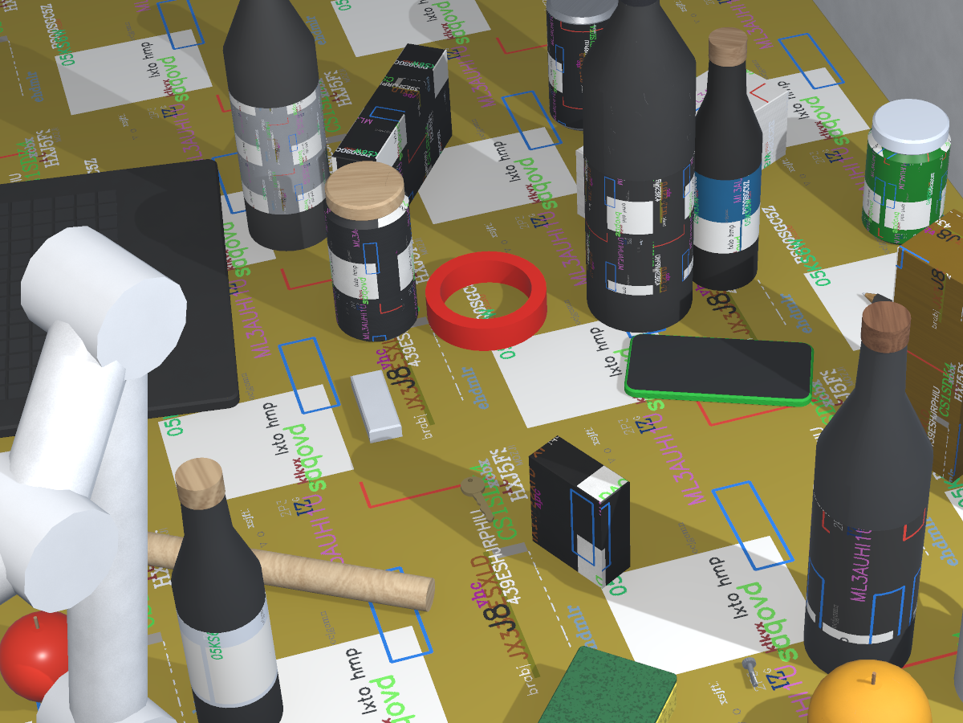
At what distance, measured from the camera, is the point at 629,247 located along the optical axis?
184.7cm

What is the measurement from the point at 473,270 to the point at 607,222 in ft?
0.520

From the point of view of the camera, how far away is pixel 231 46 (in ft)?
6.212

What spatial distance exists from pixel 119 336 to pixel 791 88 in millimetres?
1052

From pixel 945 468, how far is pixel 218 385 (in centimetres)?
57.5

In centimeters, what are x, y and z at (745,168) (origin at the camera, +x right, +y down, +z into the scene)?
(21.2, -15.5, 186.1)

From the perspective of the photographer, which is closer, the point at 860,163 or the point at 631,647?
the point at 631,647

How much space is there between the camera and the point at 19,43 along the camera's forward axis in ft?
7.455

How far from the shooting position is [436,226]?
202.3cm

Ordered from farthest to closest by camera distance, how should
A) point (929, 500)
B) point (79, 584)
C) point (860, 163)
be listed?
point (860, 163) → point (929, 500) → point (79, 584)

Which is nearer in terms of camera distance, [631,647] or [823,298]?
[631,647]

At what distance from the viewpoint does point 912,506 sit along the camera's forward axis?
1.511 m

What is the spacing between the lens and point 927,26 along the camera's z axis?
232.1cm

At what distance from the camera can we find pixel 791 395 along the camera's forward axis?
182.7 centimetres

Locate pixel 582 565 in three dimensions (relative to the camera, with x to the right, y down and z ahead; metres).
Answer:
(0.074, 0.149, 1.696)

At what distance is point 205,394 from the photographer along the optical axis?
1854mm

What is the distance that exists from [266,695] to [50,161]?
0.724m
